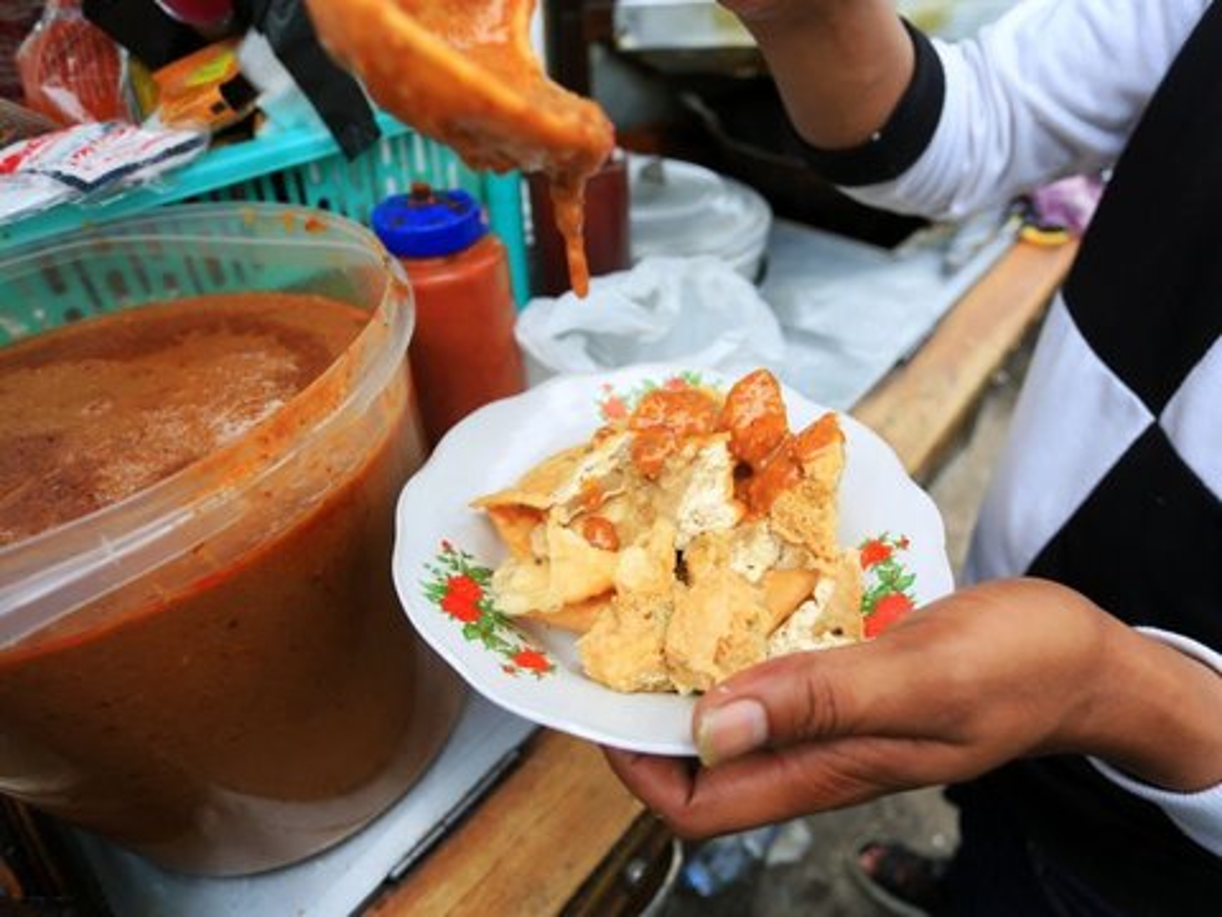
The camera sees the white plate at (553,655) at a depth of 38.3 cm.
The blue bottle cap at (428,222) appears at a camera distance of 47.1 cm.
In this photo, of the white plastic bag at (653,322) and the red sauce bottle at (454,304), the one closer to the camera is the red sauce bottle.
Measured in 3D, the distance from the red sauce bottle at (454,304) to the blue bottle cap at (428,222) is 4.0 cm.
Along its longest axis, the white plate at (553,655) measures 21.8 cm.
